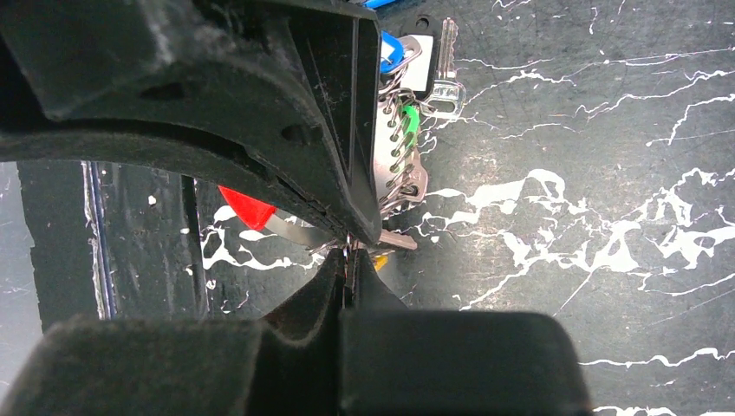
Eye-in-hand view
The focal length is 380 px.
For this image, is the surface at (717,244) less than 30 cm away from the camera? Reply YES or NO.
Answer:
YES.
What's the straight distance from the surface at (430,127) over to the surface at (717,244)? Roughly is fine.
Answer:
16 cm.
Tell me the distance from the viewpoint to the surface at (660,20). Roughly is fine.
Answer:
19 cm.
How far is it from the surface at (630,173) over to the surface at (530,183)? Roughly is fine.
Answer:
5 cm.
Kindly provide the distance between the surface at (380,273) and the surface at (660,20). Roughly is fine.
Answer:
19 cm.
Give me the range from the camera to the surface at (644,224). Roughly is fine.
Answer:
20 cm.
